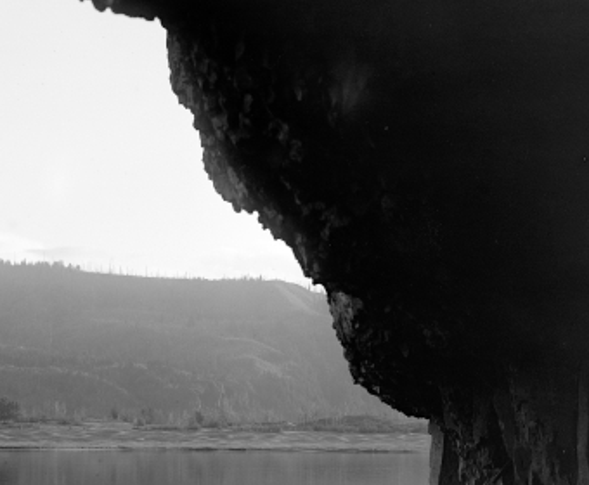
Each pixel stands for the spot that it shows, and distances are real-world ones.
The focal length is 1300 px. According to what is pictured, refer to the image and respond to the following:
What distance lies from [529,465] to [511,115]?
4.53 metres

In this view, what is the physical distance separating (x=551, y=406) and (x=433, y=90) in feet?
12.6

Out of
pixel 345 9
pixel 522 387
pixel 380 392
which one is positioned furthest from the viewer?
pixel 380 392

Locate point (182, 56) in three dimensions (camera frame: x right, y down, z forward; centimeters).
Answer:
(-111, -185, 1308)

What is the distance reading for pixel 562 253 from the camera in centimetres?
1278

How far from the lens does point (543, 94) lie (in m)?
12.0

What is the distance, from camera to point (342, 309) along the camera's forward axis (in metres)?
17.1

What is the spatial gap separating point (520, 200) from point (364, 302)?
311 cm

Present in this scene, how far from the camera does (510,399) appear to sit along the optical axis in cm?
1480

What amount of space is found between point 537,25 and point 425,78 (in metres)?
1.09

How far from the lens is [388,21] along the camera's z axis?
11.7 metres

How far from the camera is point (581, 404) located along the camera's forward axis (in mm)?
13450

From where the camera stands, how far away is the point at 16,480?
75459mm

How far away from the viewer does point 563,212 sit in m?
12.6

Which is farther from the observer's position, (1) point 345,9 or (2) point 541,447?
(2) point 541,447

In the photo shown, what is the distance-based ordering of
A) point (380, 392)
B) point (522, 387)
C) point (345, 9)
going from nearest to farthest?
point (345, 9), point (522, 387), point (380, 392)

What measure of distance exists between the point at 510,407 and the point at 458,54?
4714 mm

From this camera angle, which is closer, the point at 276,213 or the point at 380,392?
the point at 276,213

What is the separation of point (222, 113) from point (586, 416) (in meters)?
4.80

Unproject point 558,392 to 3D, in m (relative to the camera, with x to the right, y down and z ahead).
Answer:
(2.76, 1.57, 13.75)

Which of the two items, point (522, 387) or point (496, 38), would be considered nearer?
point (496, 38)

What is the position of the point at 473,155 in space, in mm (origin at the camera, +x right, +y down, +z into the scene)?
(1687, -819, 12505)

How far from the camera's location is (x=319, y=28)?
11.8 m
